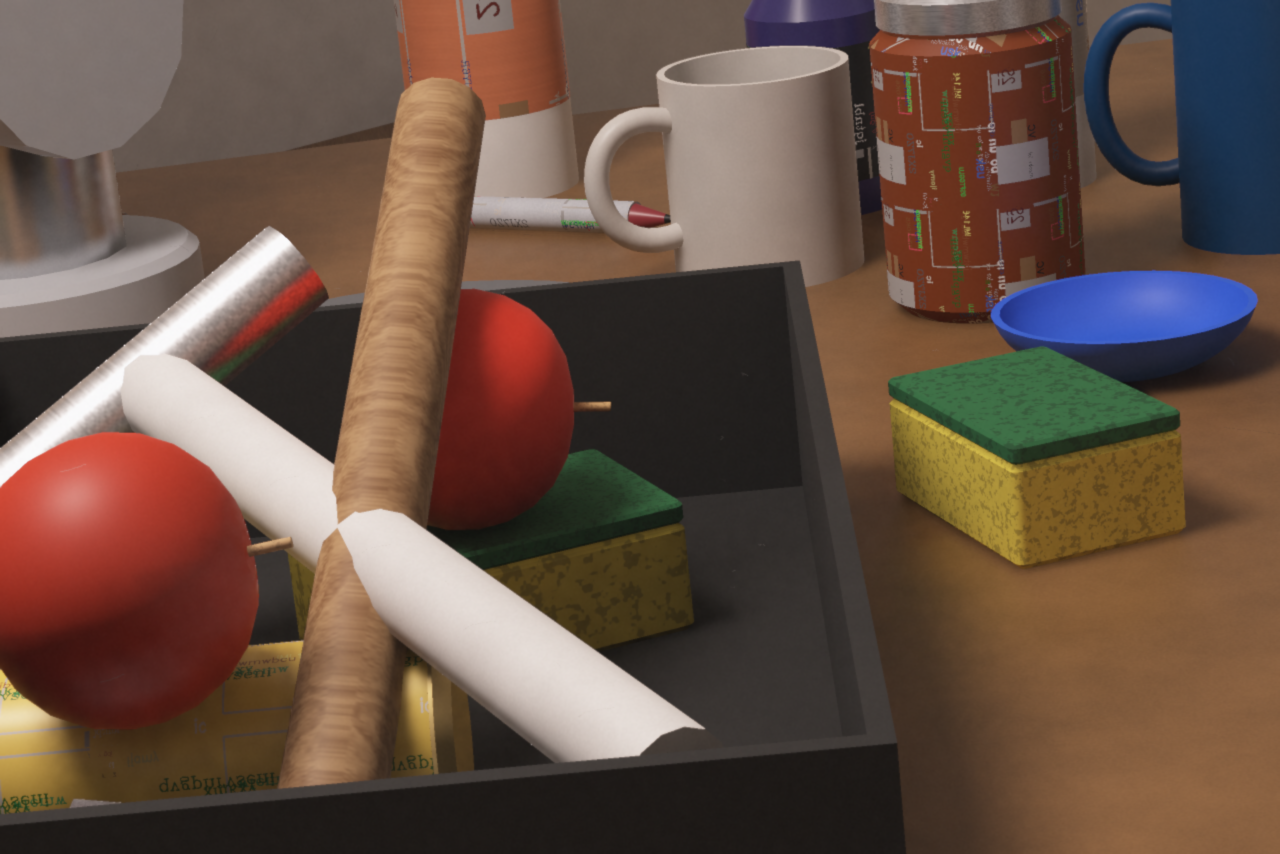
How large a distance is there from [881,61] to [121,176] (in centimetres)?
55.2

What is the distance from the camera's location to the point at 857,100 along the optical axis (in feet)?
4.291

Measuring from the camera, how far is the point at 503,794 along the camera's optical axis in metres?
0.598

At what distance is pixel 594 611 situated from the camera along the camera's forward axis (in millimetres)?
849

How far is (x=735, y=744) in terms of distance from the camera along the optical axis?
0.784 m

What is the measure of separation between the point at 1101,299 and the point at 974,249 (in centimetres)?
5.2

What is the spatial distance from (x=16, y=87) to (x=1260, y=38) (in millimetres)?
473

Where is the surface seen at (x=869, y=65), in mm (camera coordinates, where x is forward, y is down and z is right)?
(1308, -154, 98)

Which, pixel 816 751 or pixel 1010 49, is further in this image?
pixel 1010 49

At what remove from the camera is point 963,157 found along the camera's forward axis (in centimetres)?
111.8

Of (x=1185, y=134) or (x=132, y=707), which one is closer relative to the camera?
(x=132, y=707)

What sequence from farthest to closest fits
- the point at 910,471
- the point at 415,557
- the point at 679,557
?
the point at 910,471 > the point at 679,557 > the point at 415,557

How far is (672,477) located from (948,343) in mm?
186

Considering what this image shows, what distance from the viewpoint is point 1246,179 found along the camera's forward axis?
1.188 metres

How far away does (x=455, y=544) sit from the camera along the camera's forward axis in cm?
83.7

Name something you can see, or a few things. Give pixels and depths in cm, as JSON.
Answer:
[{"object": "hammer", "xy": [381, 543], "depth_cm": 72.4}, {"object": "jar", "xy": [975, 152], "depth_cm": 111.7}]

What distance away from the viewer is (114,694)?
26.67 inches

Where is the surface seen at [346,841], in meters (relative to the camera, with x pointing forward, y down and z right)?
(0.601, 0.081, -0.057)
